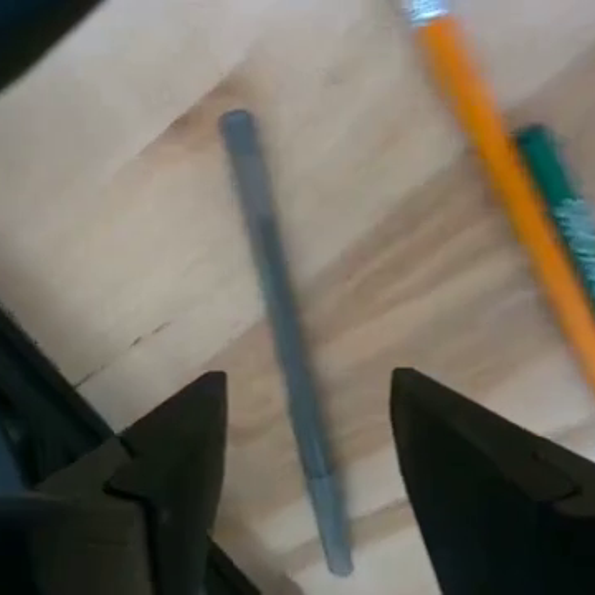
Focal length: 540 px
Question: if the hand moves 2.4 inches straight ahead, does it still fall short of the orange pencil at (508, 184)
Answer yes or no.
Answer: No

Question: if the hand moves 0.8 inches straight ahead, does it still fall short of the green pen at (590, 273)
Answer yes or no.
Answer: Yes

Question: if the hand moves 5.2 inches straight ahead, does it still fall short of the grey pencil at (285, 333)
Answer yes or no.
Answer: No

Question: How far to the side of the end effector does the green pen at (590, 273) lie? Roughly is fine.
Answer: Right 3 inches

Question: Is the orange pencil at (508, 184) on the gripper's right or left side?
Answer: Right

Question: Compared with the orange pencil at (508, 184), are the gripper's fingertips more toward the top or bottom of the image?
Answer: Bottom

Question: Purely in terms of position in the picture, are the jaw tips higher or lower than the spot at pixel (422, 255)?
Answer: Lower

